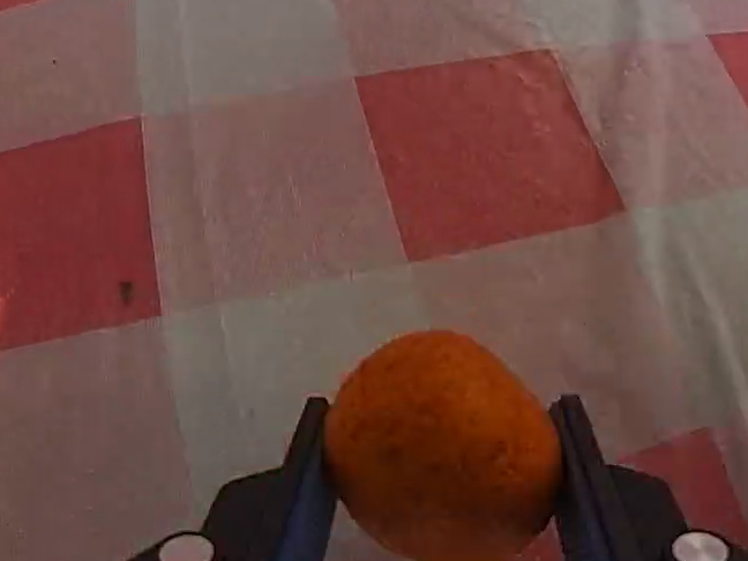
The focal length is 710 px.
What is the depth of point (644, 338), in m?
0.163
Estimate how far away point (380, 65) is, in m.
0.188
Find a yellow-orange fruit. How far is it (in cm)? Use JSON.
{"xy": [440, 451], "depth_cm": 9.6}
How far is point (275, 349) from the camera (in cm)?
15.0
